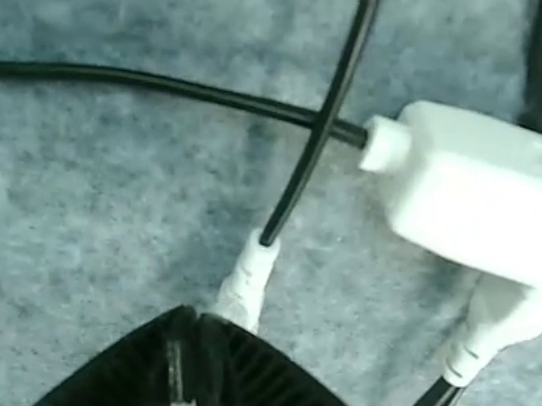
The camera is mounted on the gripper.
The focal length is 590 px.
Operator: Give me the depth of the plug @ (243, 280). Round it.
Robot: approximately 0.14m
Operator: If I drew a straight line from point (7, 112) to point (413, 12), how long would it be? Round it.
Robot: approximately 0.08m
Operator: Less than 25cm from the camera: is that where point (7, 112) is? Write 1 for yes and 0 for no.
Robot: 1
